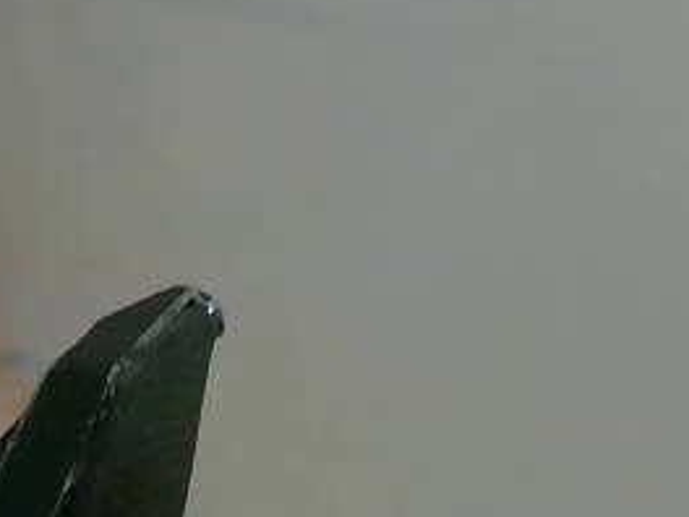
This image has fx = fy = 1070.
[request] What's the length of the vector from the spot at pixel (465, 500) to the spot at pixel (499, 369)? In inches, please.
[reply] 2.1
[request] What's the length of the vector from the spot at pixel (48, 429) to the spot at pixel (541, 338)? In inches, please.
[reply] 13.7
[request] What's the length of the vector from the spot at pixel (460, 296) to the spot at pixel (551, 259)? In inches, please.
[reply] 1.6
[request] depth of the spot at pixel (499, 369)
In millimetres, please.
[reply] 414
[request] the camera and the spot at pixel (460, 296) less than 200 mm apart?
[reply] No.
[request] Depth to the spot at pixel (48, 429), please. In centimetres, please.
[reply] 8.4
